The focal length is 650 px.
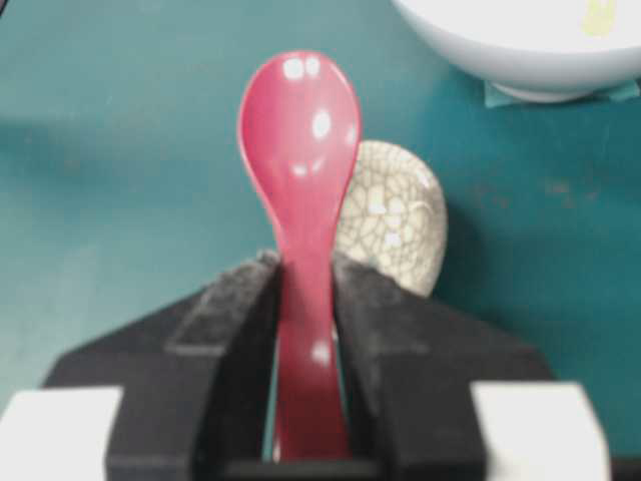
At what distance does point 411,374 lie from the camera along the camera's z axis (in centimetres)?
8.4

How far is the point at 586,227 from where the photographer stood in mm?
253

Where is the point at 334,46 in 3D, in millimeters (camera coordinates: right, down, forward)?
(9, -104, 332)

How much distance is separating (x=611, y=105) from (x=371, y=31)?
0.12m

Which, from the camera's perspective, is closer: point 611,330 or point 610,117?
point 611,330

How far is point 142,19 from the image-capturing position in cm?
37.5

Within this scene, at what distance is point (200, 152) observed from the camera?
1.020ft

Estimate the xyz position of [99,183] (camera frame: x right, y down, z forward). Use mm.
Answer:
(-104, -32, 313)

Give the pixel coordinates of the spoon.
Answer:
[300, 169]

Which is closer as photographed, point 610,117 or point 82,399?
point 82,399

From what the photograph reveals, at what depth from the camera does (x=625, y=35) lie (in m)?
0.27

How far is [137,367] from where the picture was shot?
84 mm

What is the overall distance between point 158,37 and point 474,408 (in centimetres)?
33.5

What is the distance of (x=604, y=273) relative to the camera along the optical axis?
24.2 centimetres

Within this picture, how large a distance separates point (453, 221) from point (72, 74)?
0.23 m

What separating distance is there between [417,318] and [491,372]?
22 millimetres

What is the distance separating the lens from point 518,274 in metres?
0.25

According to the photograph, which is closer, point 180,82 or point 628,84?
point 628,84
